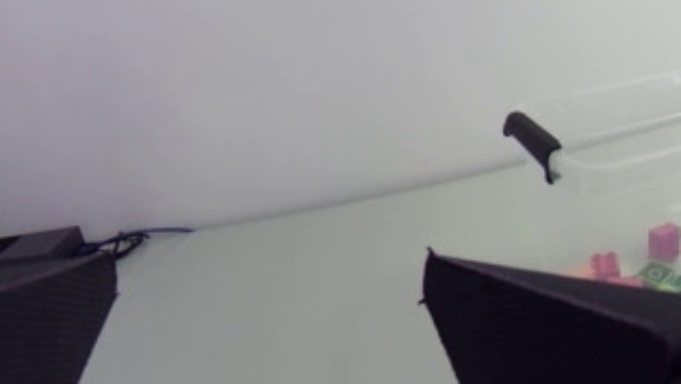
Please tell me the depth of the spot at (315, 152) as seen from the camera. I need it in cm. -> 76.4 cm
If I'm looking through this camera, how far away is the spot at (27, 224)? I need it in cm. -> 80.0 cm
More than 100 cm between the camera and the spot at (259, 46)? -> no
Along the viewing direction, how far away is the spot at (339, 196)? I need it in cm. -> 78.8 cm
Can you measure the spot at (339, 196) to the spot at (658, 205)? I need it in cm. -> 48.1 cm
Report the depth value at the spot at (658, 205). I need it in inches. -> 20.8 in
